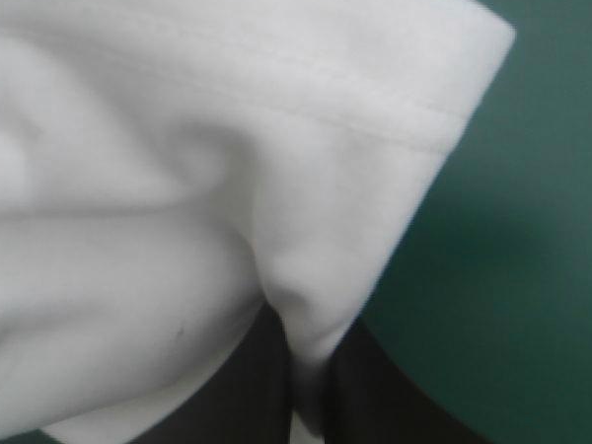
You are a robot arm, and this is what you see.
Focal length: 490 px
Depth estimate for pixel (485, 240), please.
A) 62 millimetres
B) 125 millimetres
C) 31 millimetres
B
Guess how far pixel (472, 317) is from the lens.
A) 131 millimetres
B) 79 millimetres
A
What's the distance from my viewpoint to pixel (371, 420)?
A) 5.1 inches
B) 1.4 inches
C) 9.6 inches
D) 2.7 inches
D
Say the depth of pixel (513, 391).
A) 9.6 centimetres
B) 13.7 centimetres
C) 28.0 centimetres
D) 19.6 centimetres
B
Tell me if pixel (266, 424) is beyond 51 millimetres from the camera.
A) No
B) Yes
B
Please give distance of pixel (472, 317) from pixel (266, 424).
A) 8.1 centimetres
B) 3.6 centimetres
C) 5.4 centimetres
A
